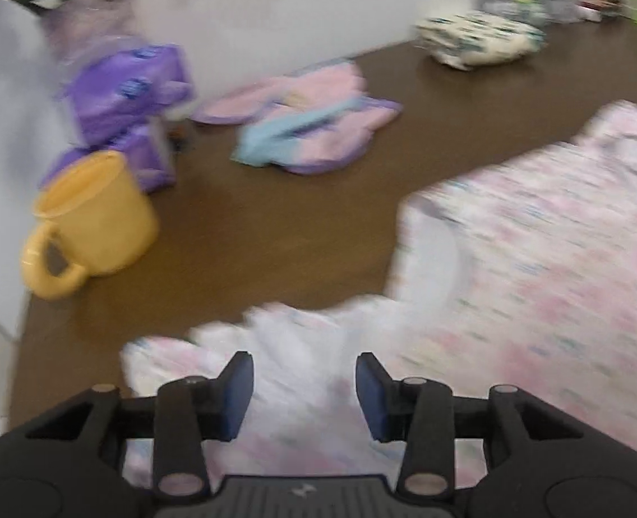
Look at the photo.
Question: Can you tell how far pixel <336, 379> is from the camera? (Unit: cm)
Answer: 21.3 centimetres.

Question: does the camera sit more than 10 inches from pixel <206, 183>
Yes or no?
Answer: Yes.

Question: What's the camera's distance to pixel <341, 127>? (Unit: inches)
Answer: 16.2 inches.

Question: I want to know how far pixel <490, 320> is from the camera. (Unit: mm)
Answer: 217 millimetres.

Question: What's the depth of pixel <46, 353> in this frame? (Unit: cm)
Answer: 28.4 centimetres.

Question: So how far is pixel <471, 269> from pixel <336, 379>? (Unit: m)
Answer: 0.109 metres.

